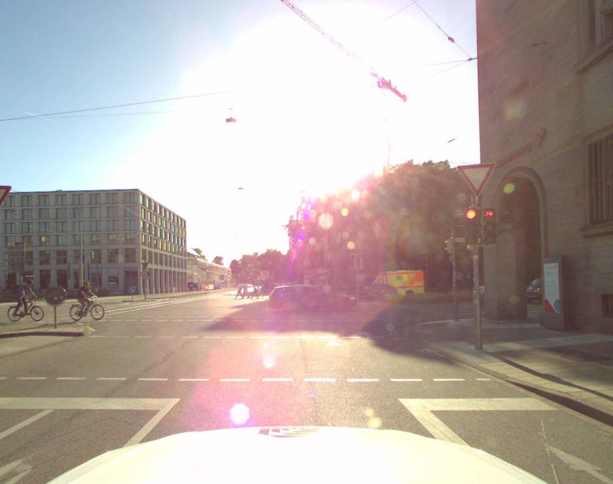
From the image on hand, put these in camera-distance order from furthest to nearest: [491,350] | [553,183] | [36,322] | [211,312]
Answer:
[211,312], [36,322], [553,183], [491,350]

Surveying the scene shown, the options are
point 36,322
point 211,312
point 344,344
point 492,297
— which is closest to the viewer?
point 344,344

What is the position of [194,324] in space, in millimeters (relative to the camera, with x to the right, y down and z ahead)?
(-4466, 3227, 14451)

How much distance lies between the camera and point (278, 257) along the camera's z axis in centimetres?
7814

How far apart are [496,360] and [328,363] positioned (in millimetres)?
3215

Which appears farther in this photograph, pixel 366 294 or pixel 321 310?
pixel 366 294

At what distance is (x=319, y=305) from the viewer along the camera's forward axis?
20254 millimetres

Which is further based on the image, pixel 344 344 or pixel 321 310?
pixel 321 310

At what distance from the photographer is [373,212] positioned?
45.0 m

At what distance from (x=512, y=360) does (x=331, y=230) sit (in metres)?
37.9

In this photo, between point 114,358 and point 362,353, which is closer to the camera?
point 114,358

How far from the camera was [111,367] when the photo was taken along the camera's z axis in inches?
266

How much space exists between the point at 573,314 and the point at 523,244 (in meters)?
4.52

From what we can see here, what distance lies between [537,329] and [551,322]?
390mm

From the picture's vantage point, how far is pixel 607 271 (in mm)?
9248

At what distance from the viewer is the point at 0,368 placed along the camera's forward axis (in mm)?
6608

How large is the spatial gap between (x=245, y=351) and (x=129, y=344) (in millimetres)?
3355

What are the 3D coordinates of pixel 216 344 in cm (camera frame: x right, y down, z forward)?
(-242, 269, 969)

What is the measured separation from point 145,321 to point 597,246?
51.1 feet

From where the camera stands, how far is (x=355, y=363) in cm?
727

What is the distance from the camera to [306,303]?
2027 centimetres

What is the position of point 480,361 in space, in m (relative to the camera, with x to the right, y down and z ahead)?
(3.39, 2.34, 7.48)

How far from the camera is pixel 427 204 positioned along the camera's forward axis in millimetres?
42955
